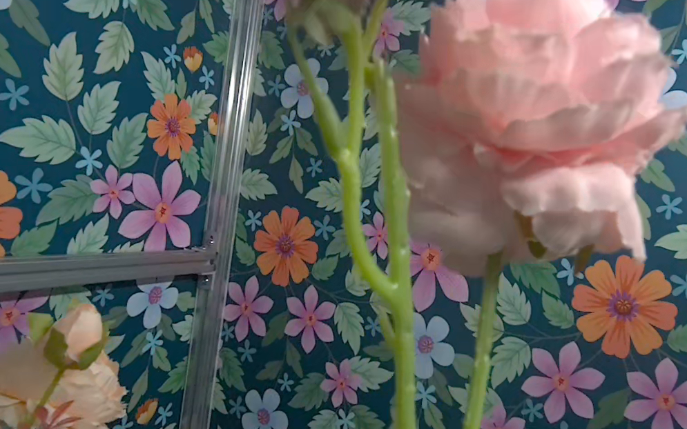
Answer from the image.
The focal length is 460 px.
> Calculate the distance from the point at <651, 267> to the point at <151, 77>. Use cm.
The straight-line distance between the point at <651, 267> and the point at <151, 77> is 70.2 centimetres.
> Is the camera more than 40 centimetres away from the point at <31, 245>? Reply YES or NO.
YES
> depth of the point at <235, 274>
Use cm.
The point at <235, 274> has a depth from the camera of 81.9 centimetres.
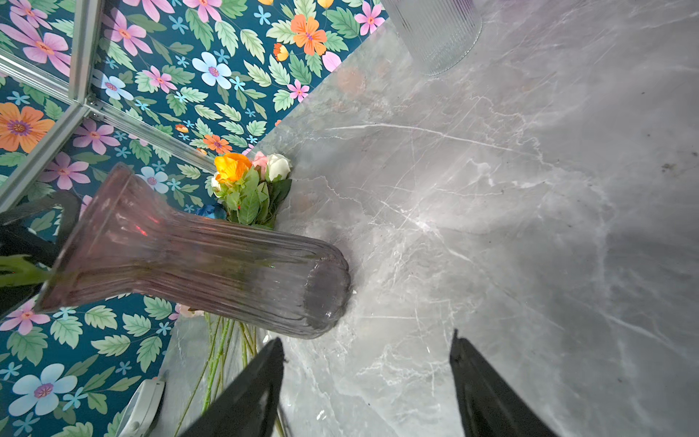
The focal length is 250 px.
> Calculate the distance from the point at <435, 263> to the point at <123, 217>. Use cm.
The straight-line distance between the point at <435, 263> and the point at <123, 217> is 22.9 centimetres.
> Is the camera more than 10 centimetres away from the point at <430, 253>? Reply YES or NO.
YES
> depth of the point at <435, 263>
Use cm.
The point at <435, 263> has a depth from the camera of 21.9 centimetres.
